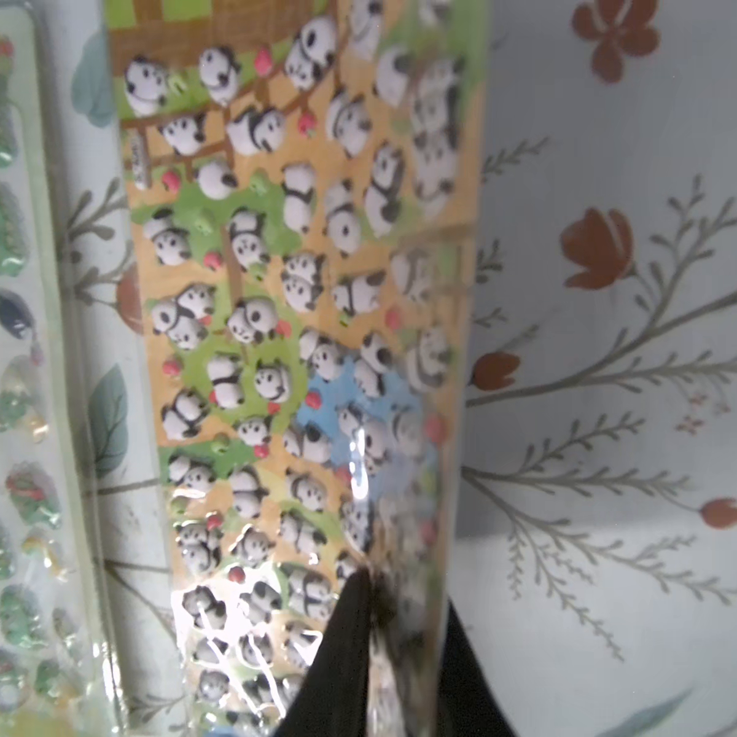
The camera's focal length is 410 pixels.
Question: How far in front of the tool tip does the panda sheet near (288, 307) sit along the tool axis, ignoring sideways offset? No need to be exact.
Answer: Approximately 3 cm

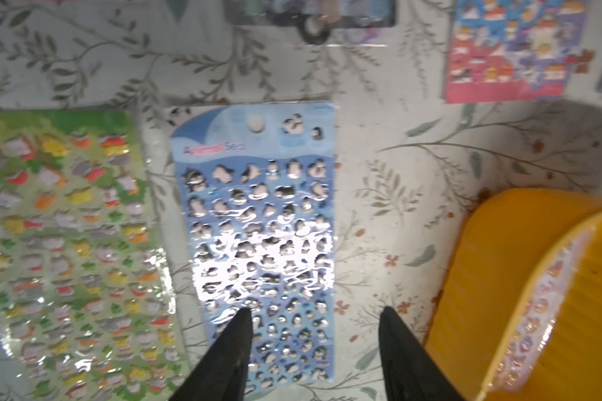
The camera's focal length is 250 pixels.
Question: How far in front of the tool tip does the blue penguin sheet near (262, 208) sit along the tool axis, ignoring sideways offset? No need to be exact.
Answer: Approximately 8 cm

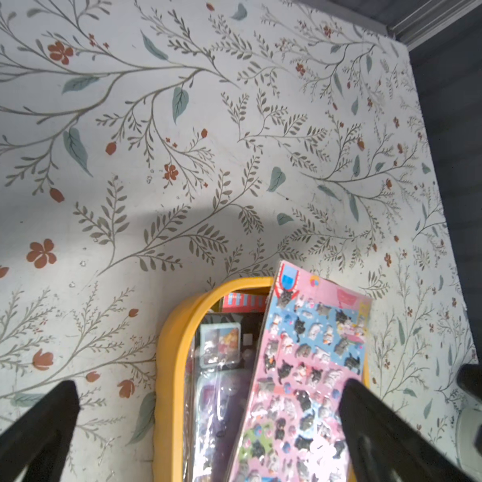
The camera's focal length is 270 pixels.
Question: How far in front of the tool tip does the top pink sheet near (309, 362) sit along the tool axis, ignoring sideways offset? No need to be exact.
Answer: Approximately 6 cm

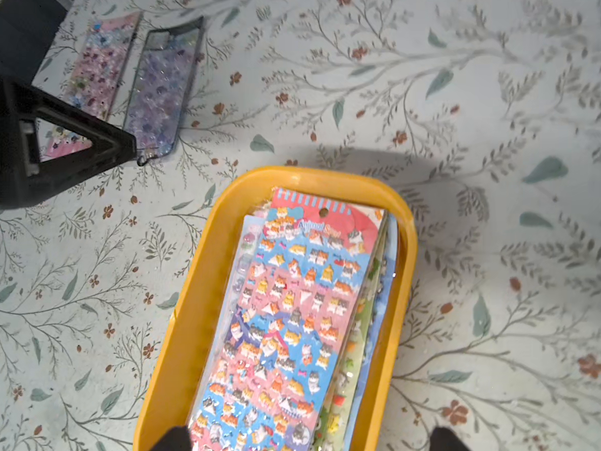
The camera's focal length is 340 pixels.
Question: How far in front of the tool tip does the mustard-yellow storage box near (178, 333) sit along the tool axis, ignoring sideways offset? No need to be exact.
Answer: Approximately 14 cm

